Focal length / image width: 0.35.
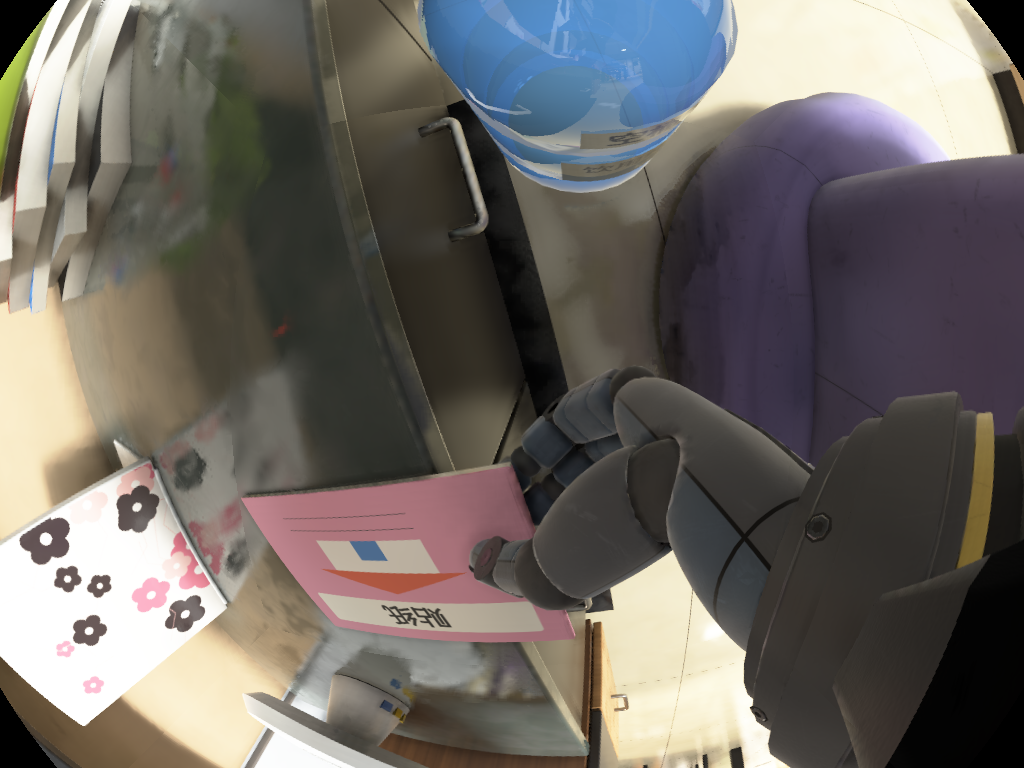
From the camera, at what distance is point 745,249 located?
0.771 ft

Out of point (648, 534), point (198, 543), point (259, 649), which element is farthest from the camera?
point (259, 649)

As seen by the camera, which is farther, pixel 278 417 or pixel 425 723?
pixel 425 723

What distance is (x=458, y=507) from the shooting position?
148 mm

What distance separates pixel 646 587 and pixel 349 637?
0.588 metres

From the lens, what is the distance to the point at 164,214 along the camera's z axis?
12.8 centimetres

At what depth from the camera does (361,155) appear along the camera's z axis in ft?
0.500

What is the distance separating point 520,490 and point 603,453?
0.037 metres

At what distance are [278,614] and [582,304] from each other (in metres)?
0.503

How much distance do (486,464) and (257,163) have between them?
23.0 cm

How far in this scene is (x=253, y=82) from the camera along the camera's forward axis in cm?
9.8

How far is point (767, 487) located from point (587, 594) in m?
0.052

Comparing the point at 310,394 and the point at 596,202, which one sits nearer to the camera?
the point at 310,394

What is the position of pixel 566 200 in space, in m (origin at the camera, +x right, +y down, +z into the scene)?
(0.069, -0.233, 0.411)

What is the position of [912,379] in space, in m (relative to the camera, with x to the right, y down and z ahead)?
(0.245, -0.003, 0.120)

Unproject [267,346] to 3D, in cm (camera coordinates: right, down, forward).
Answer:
(-11.6, -1.8, 14.2)

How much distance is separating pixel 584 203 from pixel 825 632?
1.534 ft

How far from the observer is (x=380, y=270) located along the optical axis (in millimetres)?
138

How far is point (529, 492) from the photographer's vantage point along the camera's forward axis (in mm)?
157

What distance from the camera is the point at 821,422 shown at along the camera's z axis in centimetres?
24.2

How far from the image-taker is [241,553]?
0.218m

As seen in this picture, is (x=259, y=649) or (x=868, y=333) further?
(x=259, y=649)

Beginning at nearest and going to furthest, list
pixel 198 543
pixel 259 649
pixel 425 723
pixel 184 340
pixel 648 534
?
pixel 648 534 → pixel 184 340 → pixel 198 543 → pixel 425 723 → pixel 259 649
